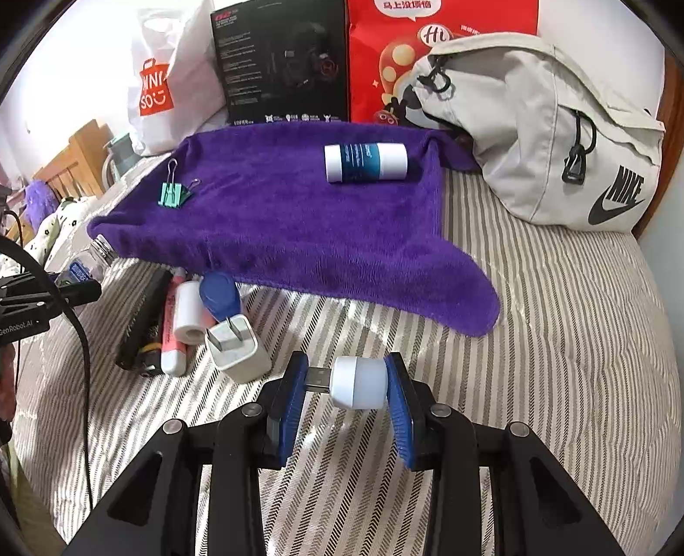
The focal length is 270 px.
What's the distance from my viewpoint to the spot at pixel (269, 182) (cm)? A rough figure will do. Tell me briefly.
About 26 centimetres.
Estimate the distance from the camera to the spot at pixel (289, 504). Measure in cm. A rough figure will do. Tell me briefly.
About 10 centimetres.
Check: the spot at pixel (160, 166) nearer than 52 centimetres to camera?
yep
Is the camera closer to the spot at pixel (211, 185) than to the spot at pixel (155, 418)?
nope
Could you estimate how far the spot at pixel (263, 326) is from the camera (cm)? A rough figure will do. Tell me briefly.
Looks like 16 centimetres.
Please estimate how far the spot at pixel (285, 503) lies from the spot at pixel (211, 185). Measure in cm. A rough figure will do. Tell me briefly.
I get 30 centimetres.
